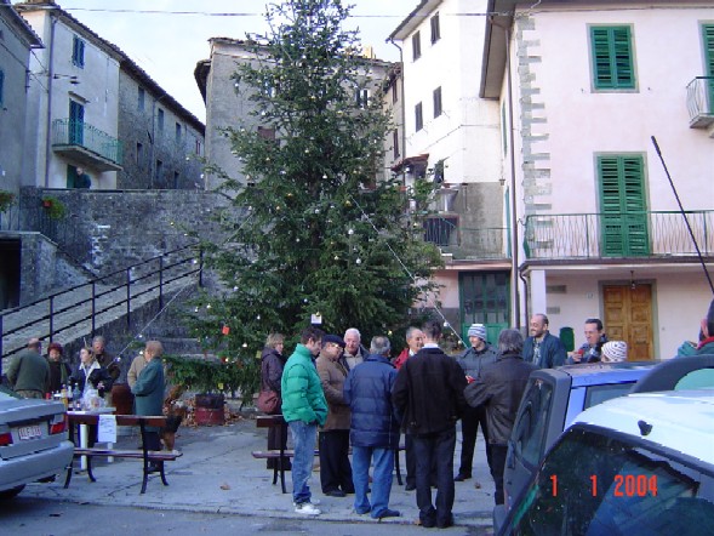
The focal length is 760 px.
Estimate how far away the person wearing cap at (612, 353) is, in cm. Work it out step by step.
Edges: (601, 351), (627, 351)
True size ≈ 24.0 cm
Apparent size = 627 - 601 = 26 px
Distance from the camera = focal length × true size / apparent size = 760 × 24.0 / 26 = 701.5 cm
